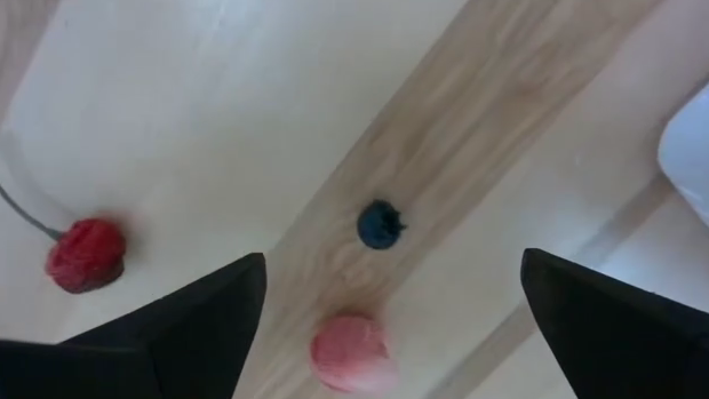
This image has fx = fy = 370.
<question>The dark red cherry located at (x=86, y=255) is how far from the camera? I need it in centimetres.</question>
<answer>11.2 cm</answer>
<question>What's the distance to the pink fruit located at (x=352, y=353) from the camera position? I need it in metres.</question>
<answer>0.122 m</answer>
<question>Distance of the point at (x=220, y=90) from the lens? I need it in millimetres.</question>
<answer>108 mm</answer>
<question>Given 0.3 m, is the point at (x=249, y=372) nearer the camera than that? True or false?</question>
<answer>True</answer>
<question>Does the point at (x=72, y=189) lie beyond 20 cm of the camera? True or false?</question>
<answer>False</answer>
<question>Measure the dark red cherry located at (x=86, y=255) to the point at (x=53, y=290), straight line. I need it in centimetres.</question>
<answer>3.2 cm</answer>
